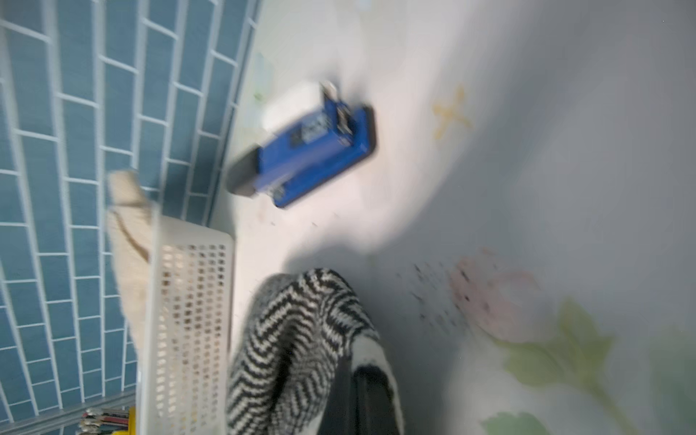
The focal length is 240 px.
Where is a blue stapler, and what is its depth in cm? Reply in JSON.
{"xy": [312, 157], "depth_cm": 17.5}
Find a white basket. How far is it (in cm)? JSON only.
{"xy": [187, 301], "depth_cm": 33.5}
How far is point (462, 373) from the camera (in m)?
0.118
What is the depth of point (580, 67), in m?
0.091
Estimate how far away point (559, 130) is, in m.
0.095
